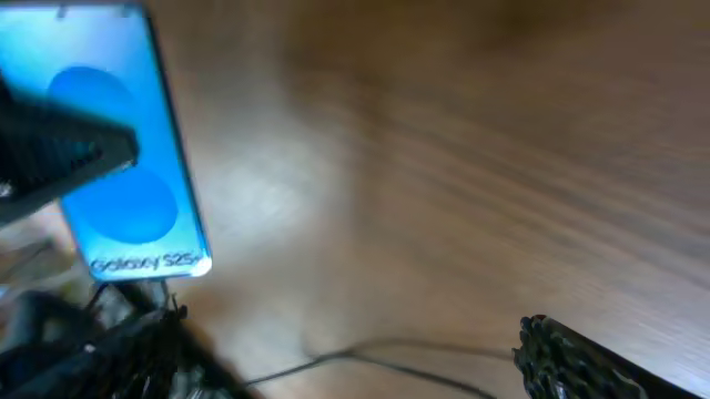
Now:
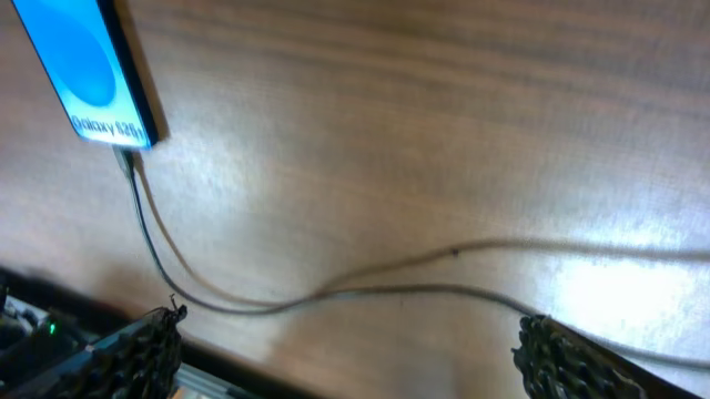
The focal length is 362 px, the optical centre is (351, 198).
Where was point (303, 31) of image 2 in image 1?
[451, 165]
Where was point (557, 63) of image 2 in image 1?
[692, 258]
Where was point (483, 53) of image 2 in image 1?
[616, 229]
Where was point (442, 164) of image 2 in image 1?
[549, 308]
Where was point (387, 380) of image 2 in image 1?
out of view
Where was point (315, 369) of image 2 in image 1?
out of view
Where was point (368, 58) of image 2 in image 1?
[504, 201]
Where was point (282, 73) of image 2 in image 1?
[420, 190]
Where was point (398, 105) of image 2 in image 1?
[521, 246]
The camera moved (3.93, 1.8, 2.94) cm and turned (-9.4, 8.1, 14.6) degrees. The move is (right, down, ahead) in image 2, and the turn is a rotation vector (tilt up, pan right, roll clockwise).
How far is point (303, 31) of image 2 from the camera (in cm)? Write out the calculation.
In image 1: (451, 165)
Lens distortion: small
With the camera's turn undone = (451, 165) rotated by (9.4, -8.1, -14.6) degrees = (381, 88)
Parallax in x = 381 − 303 = 78 px
Pixels from centre = 381 − 351 = 30 px
Depth = (focal length × move right − pixels from centre × move ahead) / parallax = (362 × 3.93 − 30 × 2.94) / 78 = (1422.66 − 88.2) / 78 = 1334.46 / 78 = 17.1 cm
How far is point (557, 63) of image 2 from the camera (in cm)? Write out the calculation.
In image 1: (692, 258)
Lens distortion: small
With the camera's turn undone = (692, 258) rotated by (9.4, -8.1, -14.6) degrees = (604, 123)
Parallax in y = 123 − 63 = 60 px
Pixels from centre = 123 − 198 = -75 px
Depth = (focal length × move down − pixels from centre × move ahead) / parallax = (362 × 1.8 − (-75) × 2.94) / 60 = (651.6 − (-220.5)) / 60 = 872.1 / 60 = 14.5 cm
